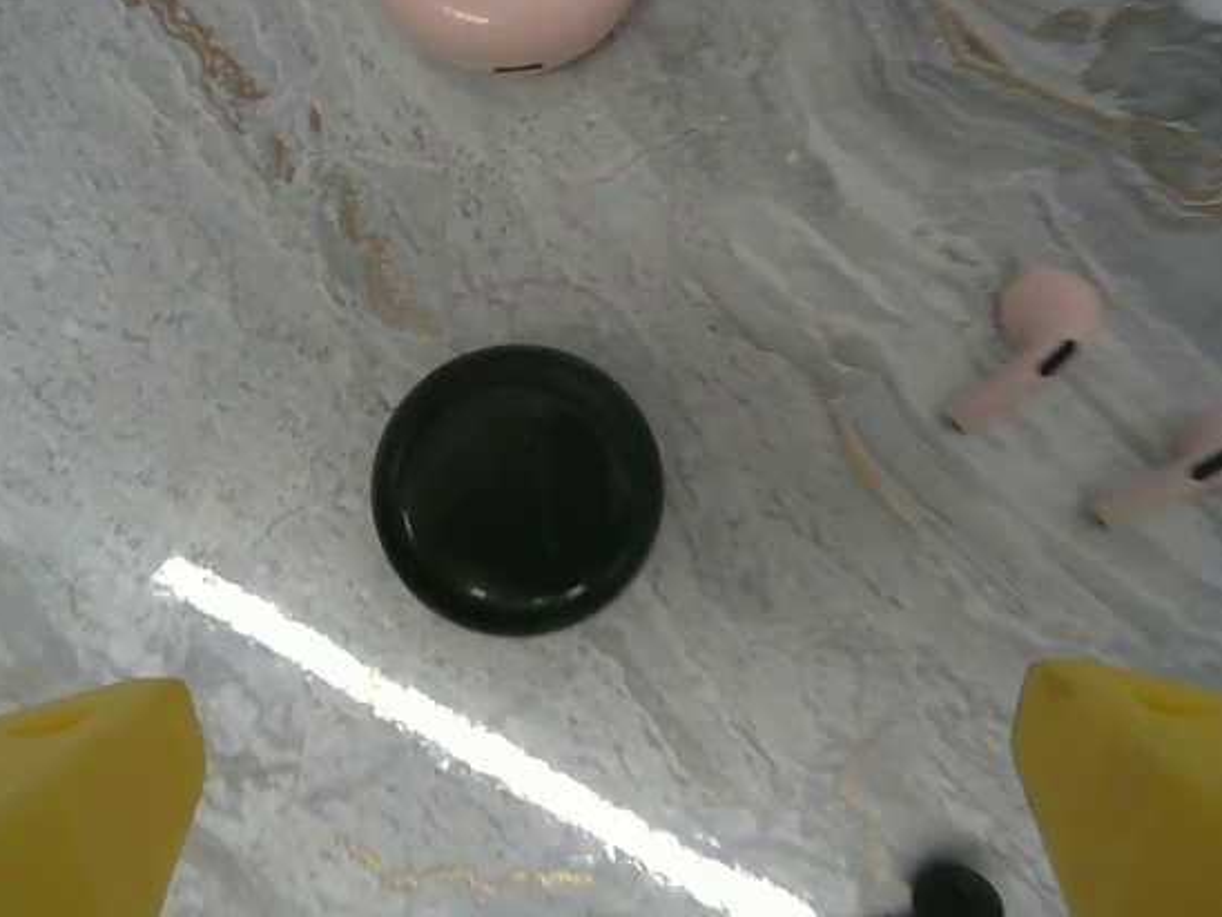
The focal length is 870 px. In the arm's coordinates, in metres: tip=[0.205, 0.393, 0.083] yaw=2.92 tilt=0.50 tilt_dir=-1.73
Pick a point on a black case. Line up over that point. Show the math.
Black case: at (518, 485)
Going straight down, the gripper lands at: (617, 613)
Error right in the picture ≈ -0.016 m
Error up in the picture ≈ 0.022 m
Picture right, in the arm's axes = (cos(yaw), sin(yaw)) = (cos(2.92), sin(2.92)) = (-0.976, 0.220)
Picture up, in the arm's axes = (-sin(yaw), cos(yaw)) = (-0.220, -0.976)
Move = error right · picture right + error up · picture up = -0.016 · (-0.976, 0.220) + 0.022 · (-0.220, -0.976) = (0.011, -0.025) m
Goal = tip + move = (0.205, 0.393) + (0.011, -0.025) = (0.216, 0.368) m
Distance to move = √(0.011² + (-0.025)²) = 0.027 m
Lined up before moving (within 0.02 m)? 0.027 ≥ 0.02, so no
